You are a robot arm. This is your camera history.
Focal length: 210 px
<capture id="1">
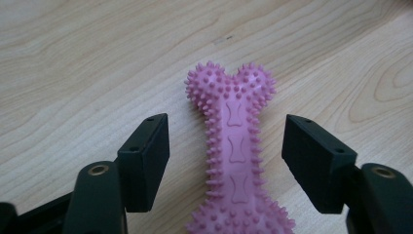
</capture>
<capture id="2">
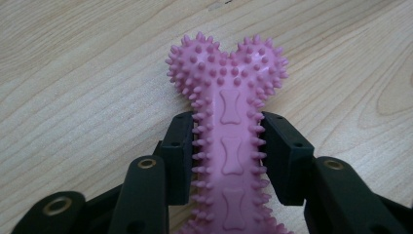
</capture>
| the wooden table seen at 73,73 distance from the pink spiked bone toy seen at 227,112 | 10 centimetres. |
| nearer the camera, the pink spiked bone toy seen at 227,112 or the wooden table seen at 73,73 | The pink spiked bone toy. |
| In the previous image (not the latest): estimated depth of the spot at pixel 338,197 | 7 centimetres. |
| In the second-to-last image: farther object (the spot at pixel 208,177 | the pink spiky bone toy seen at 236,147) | The spot at pixel 208,177. |
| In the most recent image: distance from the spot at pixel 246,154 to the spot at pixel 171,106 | 6 centimetres. |
